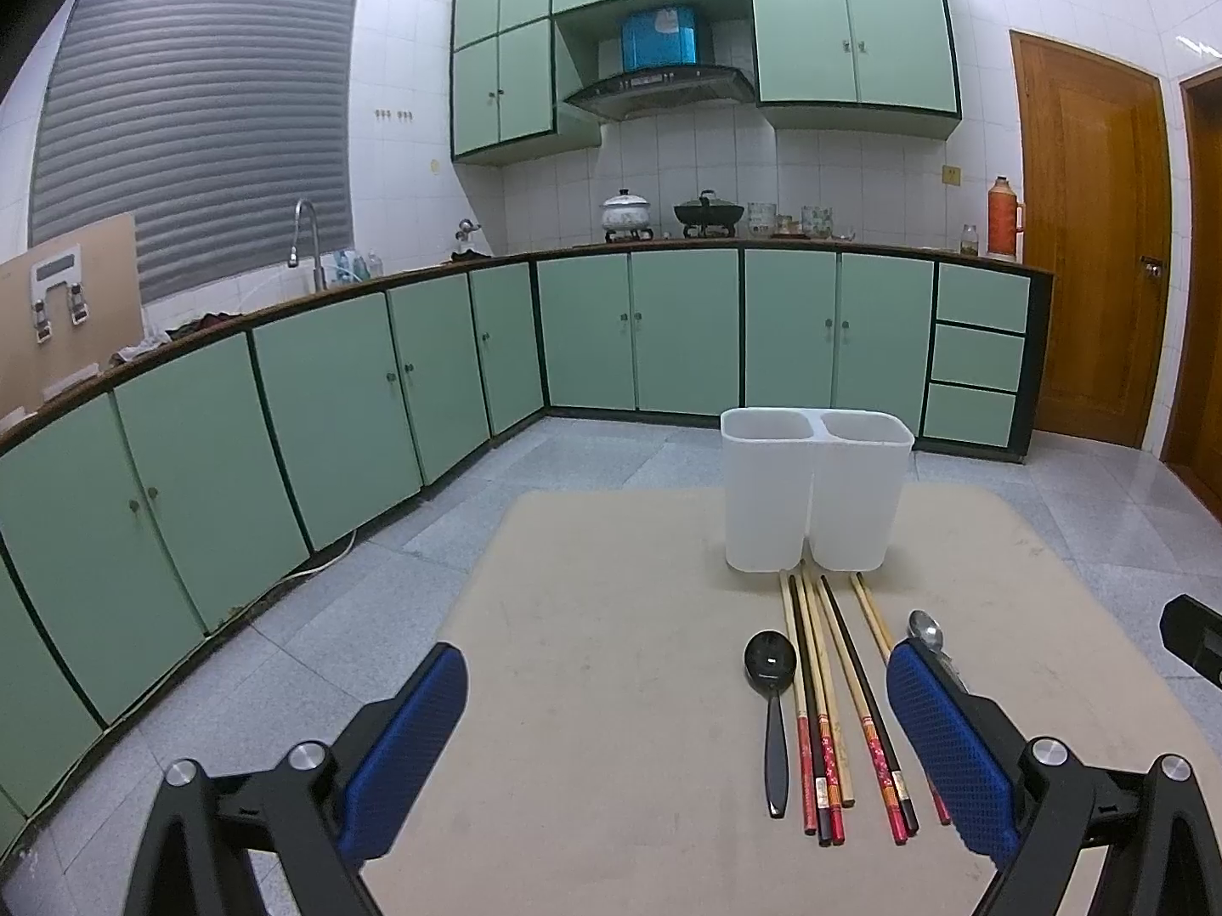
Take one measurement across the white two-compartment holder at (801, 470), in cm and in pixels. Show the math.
Physical size ~ 14.3 cm
Opposite edges: (725, 489), (901, 489)
Size in pixels = 901 - 725 = 176 px
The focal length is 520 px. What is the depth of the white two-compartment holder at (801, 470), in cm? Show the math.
Distance = focal length * physical size / size in pixels = 520 * 14.3 / 176 = 42.2 cm
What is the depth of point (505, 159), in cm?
227.4
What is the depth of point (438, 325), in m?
1.63
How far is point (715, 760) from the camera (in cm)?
27.4
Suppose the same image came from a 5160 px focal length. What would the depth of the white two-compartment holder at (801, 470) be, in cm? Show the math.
Distance = focal length * physical size / size in pixels = 5160 * 14.3 / 176 = 419.2 cm
